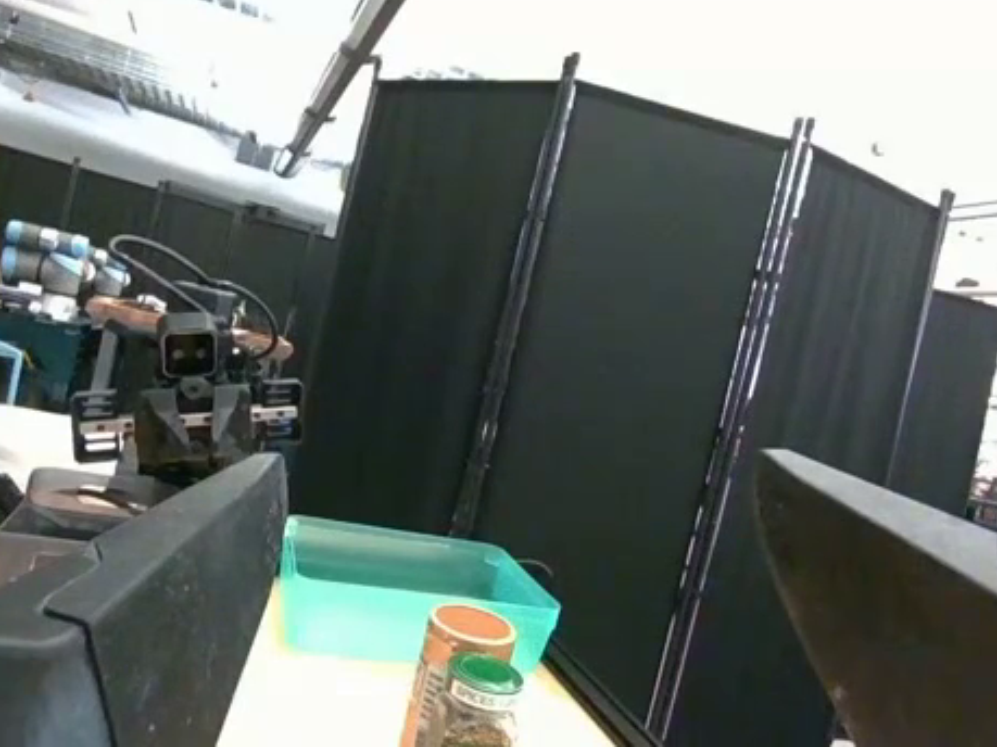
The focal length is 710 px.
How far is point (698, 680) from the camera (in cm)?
163.7
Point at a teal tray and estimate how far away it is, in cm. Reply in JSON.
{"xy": [337, 604], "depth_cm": 60.1}
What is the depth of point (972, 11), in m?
2.431
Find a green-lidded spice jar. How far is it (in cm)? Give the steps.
Location: (476, 706)
Opposite edges: (444, 699), (515, 705)
Size in the image = sqrt((515 - 444)**2 + (705 - 699)**2) = 71 px
Real size ~ 3.9 cm
Distance = focal length * real size / size in the image = 710 * 3.9 / 71 = 39.0 cm
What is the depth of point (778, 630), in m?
1.652
